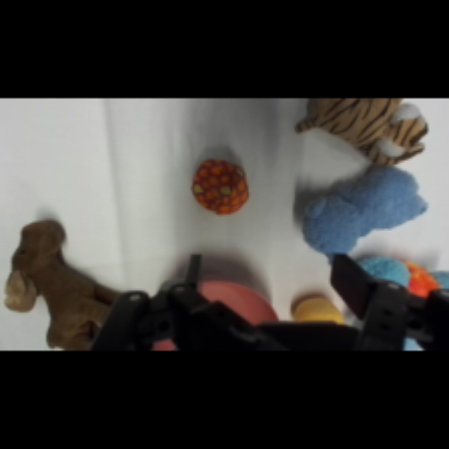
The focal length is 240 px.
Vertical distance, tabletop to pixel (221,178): 43 mm.
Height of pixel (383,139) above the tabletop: 48 mm.
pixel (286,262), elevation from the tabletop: 0 mm.
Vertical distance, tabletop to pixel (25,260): 47 mm.
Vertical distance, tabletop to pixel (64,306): 51 mm.
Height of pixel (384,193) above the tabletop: 51 mm.
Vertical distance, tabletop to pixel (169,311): 239 mm.
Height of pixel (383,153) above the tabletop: 43 mm.
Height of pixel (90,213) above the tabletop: 0 mm.
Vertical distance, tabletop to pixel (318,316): 46 mm.
